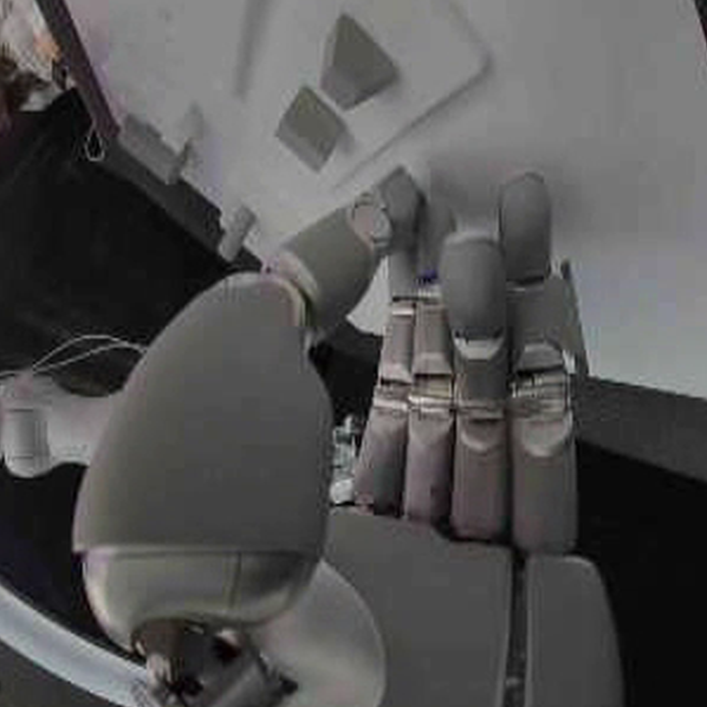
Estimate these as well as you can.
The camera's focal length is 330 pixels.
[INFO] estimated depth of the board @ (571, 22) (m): 0.048
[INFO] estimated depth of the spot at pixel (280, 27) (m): 0.090
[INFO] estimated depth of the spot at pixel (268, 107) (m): 0.132
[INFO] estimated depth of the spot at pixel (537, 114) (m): 0.073
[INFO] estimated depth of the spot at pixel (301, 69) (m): 0.097
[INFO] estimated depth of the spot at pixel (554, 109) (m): 0.069
